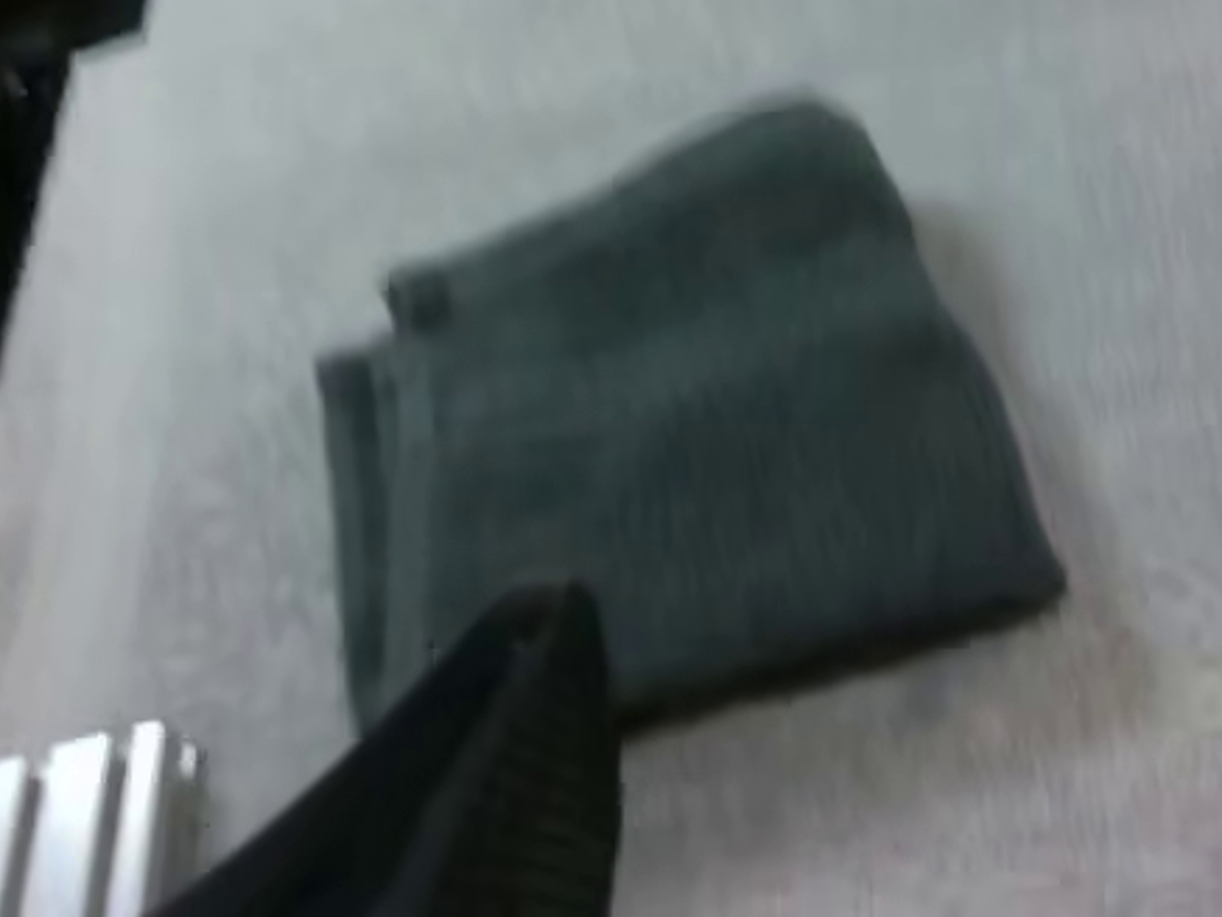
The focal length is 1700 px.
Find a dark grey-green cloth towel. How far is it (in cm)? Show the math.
Pixel: (700, 398)
Edge pixels: (340, 525), (965, 341)
Size in the image = sqrt((965 - 340)^2 + (525 - 341)^2) = 652 px
Actual size ≈ 14.6 cm
Distance = focal length * actual size / size in the image = 1700 * 14.6 / 652 = 38.1 cm
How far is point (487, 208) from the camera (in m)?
0.468
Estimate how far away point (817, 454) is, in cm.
35.6
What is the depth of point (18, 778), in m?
0.350
